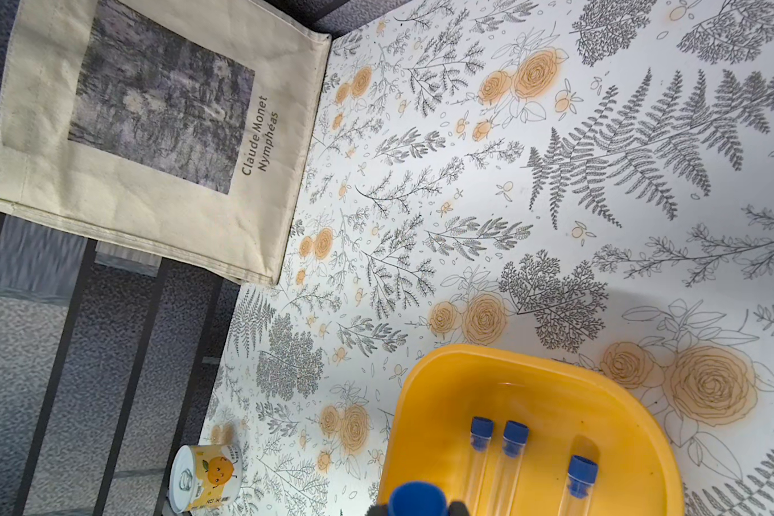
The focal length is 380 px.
Input: What's the 3D distance the yellow tray at pixel (583, 417) to the blue cap at pixel (415, 505)?
Output: 188 mm
Input: Is the small printed can at pixel (207, 467)'s width under 200 mm?
Output: Yes
Input: Could you estimate how far the blue cap at pixel (415, 505) is from the camera?
Output: 86 mm
